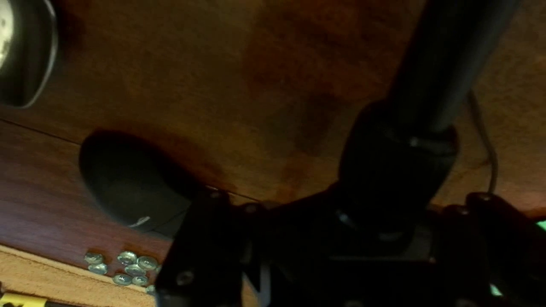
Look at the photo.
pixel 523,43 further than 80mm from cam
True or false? true
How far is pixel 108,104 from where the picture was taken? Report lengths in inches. 6.6in from the camera.
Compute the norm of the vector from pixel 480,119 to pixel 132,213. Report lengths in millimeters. The distance is about 194mm.
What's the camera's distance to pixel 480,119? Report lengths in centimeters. I'd estimate 15.2cm.
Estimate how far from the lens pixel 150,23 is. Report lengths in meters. Maybe 0.135m.
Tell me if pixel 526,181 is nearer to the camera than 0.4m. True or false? true
